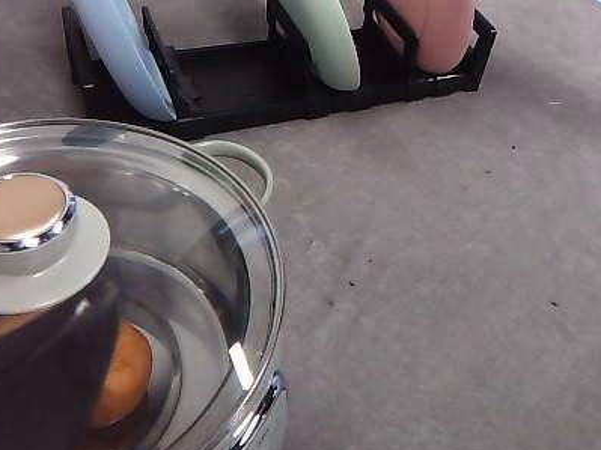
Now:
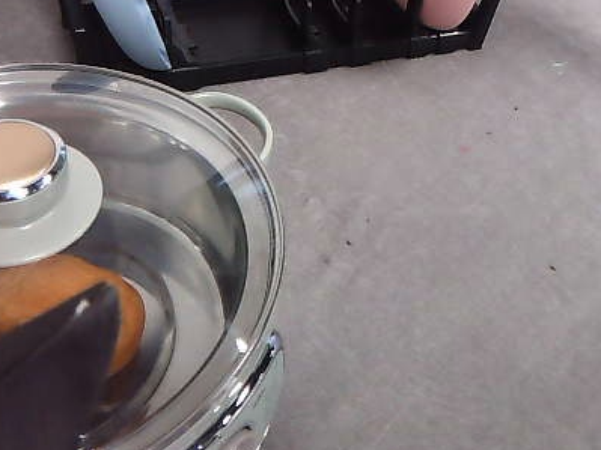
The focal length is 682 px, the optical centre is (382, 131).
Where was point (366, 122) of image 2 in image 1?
[367, 165]
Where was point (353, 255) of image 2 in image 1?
[356, 295]
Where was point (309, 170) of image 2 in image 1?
[312, 214]
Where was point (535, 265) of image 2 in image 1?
[536, 301]
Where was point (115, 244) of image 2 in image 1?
[123, 291]
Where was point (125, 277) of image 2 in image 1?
[133, 323]
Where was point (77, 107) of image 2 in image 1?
[86, 159]
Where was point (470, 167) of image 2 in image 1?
[470, 206]
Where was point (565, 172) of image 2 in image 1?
[564, 208]
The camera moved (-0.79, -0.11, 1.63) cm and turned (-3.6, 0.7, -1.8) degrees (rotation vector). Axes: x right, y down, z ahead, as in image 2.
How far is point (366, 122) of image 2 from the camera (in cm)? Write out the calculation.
Match in image 1: (367, 165)
Lens distortion: small
Corrected for the turn = (367, 165) rotated by (3.6, -0.7, 1.8) degrees = (358, 122)
Parallax in x = 358 − 366 = -8 px, too small to triangulate
Depth by eye ≈ 62.8 cm
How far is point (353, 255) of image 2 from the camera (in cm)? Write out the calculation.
Match in image 1: (356, 295)
Lens distortion: small
Corrected for the turn = (356, 295) rotated by (3.6, -0.7, 1.8) degrees = (344, 249)
Parallax in x = 344 − 353 = -9 px, too small to triangulate
Depth by eye ≈ 52.0 cm
